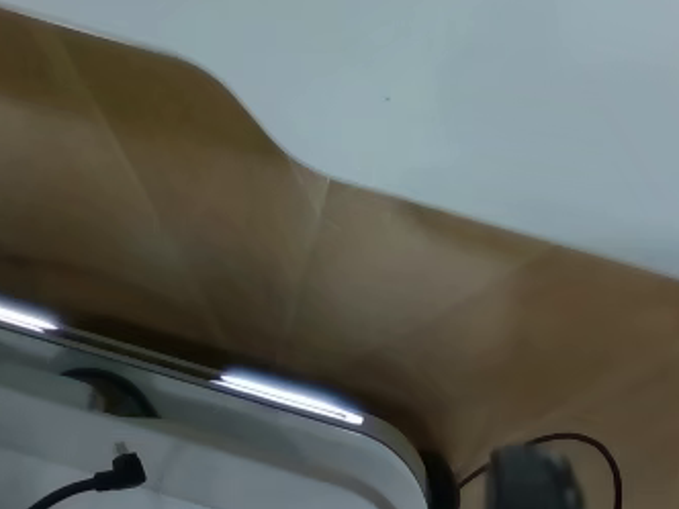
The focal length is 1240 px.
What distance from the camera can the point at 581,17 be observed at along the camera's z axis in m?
0.400

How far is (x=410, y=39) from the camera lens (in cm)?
41.0

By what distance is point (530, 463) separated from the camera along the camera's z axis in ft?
0.400

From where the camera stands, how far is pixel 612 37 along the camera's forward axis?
400 mm

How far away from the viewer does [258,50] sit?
41.6 centimetres

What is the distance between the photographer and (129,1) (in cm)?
42.0

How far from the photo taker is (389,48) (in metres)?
0.411

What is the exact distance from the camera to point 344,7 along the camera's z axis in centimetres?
41.1

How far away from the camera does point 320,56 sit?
41.4cm
